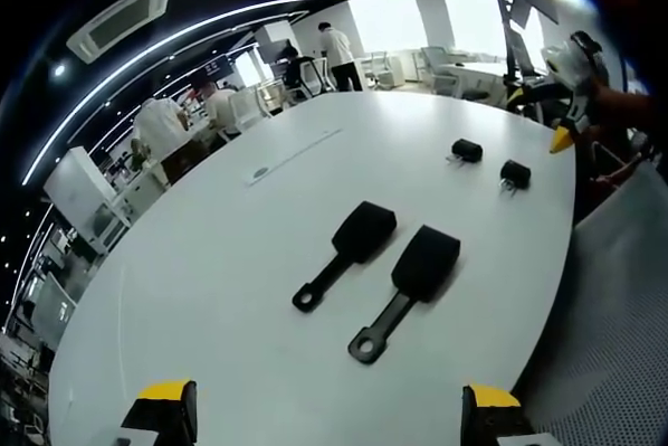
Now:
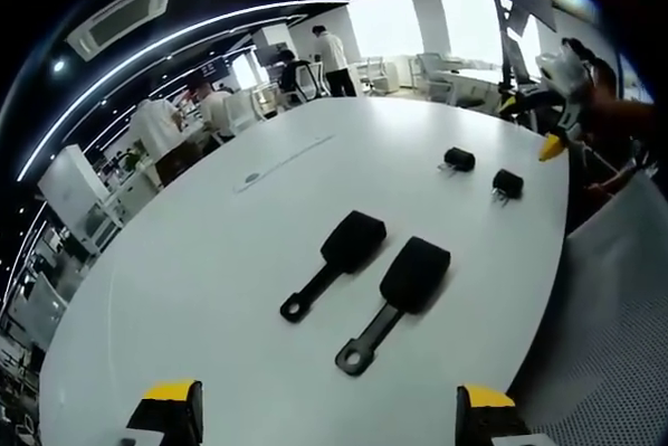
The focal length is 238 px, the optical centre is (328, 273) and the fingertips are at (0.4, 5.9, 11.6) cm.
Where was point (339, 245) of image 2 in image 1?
[349, 235]
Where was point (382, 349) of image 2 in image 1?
[394, 337]
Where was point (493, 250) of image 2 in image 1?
[502, 240]
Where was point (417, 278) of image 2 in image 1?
[428, 267]
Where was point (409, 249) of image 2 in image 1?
[419, 238]
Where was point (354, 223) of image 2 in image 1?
[365, 213]
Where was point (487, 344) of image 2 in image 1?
[496, 334]
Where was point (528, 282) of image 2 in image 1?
[537, 271]
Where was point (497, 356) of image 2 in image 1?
[506, 347]
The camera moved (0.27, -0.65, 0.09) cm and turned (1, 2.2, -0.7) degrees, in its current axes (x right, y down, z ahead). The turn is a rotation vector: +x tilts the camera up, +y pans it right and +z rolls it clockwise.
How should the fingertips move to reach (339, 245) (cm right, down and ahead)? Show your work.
Match in image 1: (349, 235)
Lens distortion: small
With the camera's turn undone = (349, 235) rotated by (-1, -2.2, 0.7) degrees = (340, 240)
Parallax in y = 240 - 245 = -5 px, too small to triangulate
Estimated depth ≈ 27.6 cm
Right of the camera = (x - centre x) · depth / focal length = (339 - 328) · 27.6 / 238 = 1.3 cm
Down from the camera = (y - centre y) · depth / focal length = (245 - 273) · 27.6 / 238 = -3.2 cm
Offset = (right, down, depth) - fingertips = (1.3, -3.2, 27.6) - (0.4, 5.9, 11.6) = (0.9, -9.1, 16.0) cm
Would closing now pinch that exact spot? no
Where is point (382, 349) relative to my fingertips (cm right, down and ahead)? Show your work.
Match in image 1: (394, 337)
Lens distortion: small
With the camera's turn undone = (394, 337) rotated by (-1, -2.2, 0.7) degrees = (384, 342)
Parallax in y = 342 - 349 = -7 px, too small to triangulate
Estimated depth ≈ 21.7 cm
Right of the camera ≈ 5.2 cm
Down from the camera ≈ 7.3 cm
Offset = (right, down, depth) - fingertips = (5.2, 7.3, 21.7) - (0.4, 5.9, 11.6) = (4.8, 1.4, 10.1) cm
Would closing now pinch that exact spot? no
